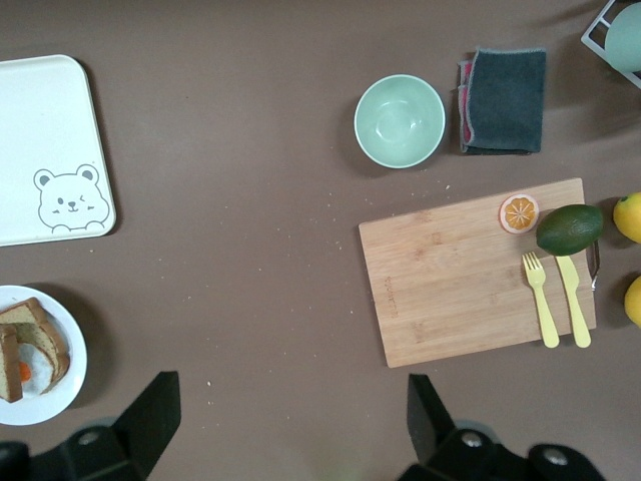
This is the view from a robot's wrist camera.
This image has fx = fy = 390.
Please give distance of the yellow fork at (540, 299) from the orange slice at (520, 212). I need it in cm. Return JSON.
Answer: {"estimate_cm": 13.8}
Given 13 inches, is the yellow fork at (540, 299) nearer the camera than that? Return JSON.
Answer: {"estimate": false}
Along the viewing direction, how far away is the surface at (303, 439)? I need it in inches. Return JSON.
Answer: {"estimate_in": 26.3}
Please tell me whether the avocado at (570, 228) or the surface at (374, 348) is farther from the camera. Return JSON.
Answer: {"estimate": "surface at (374, 348)"}
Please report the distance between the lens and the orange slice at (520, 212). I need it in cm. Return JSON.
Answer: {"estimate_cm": 56.2}
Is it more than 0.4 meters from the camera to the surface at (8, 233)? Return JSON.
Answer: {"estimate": true}
